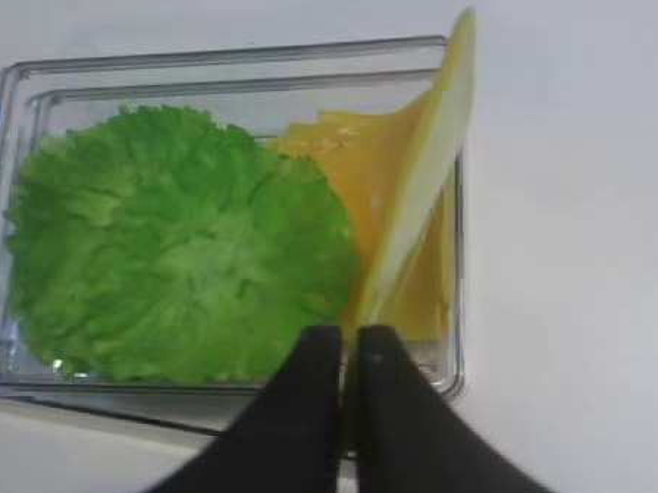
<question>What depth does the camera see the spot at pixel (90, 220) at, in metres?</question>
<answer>0.313 m.</answer>
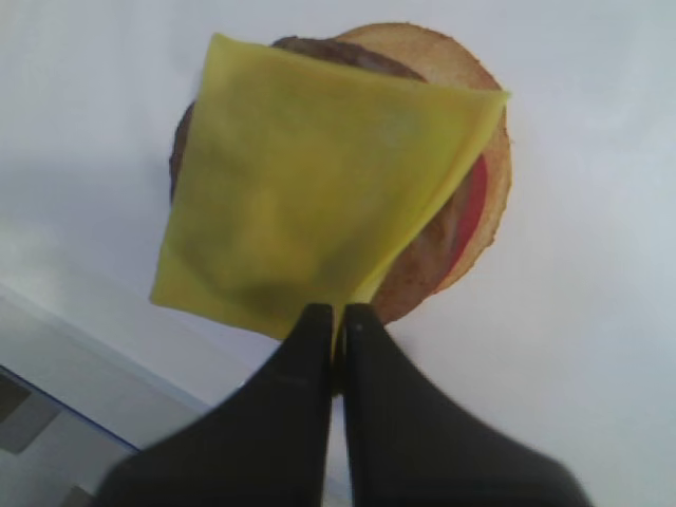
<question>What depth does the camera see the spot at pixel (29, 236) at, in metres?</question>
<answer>0.208 m.</answer>
